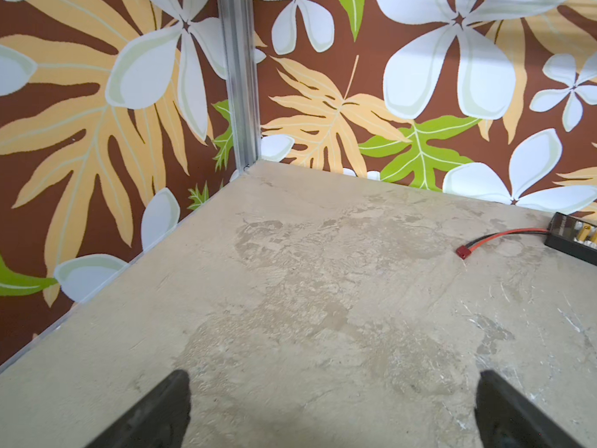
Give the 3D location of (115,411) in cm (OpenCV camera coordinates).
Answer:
(-11.8, 11.5, 20.6)

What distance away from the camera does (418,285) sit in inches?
11.21

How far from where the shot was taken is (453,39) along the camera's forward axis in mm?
375

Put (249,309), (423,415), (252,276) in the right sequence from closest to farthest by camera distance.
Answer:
(423,415) → (249,309) → (252,276)

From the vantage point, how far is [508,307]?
0.847ft

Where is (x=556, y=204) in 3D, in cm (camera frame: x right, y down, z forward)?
(42.0, -3.0, 42.2)

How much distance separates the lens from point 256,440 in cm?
18.6

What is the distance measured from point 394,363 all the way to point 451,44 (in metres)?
0.397

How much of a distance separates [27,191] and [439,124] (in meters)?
0.491

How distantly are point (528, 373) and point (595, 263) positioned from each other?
202 mm

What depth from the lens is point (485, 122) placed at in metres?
0.408

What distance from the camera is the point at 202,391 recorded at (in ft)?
0.697

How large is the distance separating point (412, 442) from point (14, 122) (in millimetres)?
364

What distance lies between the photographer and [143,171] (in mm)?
375

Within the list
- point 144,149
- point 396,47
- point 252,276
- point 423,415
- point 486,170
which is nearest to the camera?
point 423,415

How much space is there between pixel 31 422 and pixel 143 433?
0.629ft

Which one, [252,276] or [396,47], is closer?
[252,276]

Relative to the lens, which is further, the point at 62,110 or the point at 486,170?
the point at 486,170

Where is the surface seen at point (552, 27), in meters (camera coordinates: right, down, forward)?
(0.322, -0.233, 0.329)

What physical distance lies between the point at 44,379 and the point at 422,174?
504mm

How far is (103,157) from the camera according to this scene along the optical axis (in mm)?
324

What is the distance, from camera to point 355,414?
0.636ft

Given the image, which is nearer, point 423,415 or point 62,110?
point 423,415
